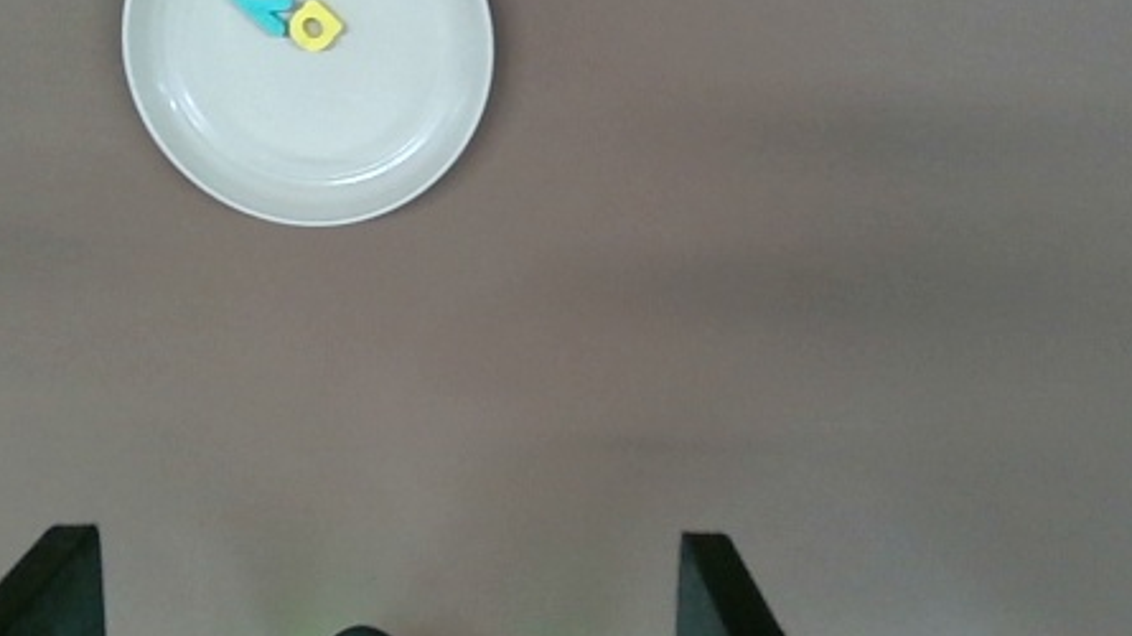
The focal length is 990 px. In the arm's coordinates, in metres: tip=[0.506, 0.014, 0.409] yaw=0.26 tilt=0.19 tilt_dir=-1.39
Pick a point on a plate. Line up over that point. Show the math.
Plate: at (296, 136)
Spot straight below the gripper: (447, 84)
Gap right in the picture ≈ -0.087 m
Gap up in the picture ≈ -0.030 m
Picture right, in the arm's axes = (cos(yaw), sin(yaw)) = (cos(0.26), sin(0.26)) = (0.966, 0.257)
Picture up, in the arm's axes = (-sin(yaw), cos(yaw)) = (-0.257, 0.966)
Move = gap right * picture right + gap up * picture up = -0.087 * (0.966, 0.257) + (-0.030) * (-0.257, 0.966) = (-0.076, -0.051) m
Goal = tip + move = (0.506, 0.014) + (-0.076, -0.051) = (0.430, -0.037) m
Length of the move = sqrt((-0.076)^2 + (-0.051)^2) = 0.092 m
Lined up to begin with (within 0.02 m)? 0.092 >= 0.02, so no
